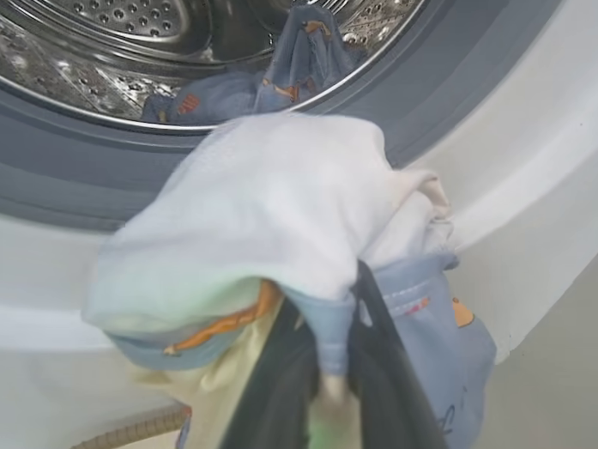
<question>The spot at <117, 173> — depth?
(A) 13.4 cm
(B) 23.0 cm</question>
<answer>(B)</answer>
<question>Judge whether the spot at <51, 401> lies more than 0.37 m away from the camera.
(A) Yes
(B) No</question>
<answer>(B)</answer>
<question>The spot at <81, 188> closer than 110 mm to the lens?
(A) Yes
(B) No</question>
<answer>(B)</answer>
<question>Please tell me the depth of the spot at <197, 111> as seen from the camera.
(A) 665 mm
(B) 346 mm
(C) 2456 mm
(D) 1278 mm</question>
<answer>(B)</answer>
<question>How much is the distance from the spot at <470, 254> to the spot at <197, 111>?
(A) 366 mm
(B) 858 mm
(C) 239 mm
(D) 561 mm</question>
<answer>(C)</answer>
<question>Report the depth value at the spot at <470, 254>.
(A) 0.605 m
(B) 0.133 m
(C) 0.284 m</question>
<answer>(C)</answer>
